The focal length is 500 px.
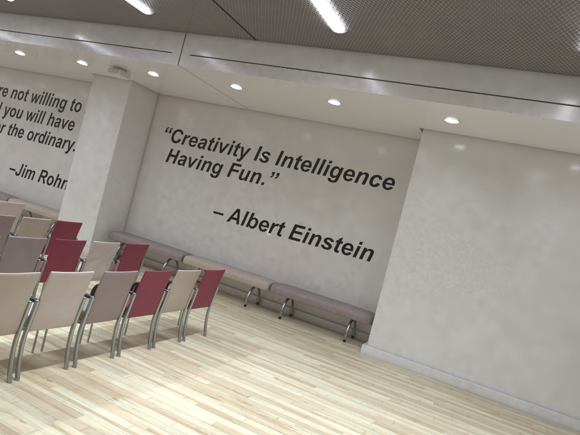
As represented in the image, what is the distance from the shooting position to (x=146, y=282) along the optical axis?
4.98 m

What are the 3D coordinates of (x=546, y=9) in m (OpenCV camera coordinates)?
(2.17, -1.76, 4.26)

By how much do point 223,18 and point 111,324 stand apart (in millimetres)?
4065

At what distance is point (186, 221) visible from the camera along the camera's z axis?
10060mm

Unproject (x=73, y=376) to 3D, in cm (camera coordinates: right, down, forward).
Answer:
(-182, 133, 423)

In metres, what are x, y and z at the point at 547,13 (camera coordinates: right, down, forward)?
(2.22, -1.75, 4.32)

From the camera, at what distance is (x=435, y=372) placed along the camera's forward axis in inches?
281

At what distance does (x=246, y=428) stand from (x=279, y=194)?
5.66m

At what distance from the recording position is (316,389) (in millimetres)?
5441

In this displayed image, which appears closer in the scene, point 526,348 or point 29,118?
point 526,348

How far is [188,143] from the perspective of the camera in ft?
33.5

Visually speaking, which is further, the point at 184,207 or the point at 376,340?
the point at 184,207

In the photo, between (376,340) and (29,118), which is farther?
(29,118)

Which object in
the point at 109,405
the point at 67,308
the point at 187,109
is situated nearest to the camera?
the point at 109,405

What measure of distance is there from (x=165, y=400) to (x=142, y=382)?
0.37m

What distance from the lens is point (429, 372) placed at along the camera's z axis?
717 cm

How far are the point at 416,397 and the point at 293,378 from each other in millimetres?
1601

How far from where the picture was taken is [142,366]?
15.9ft

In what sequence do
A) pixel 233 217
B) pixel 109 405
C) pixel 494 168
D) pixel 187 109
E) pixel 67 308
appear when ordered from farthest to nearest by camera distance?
pixel 187 109
pixel 233 217
pixel 494 168
pixel 67 308
pixel 109 405

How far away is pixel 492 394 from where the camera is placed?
6.83 meters

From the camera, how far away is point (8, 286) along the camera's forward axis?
3.56 meters

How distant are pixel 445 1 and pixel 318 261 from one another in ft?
17.1

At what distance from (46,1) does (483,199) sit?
23.8ft
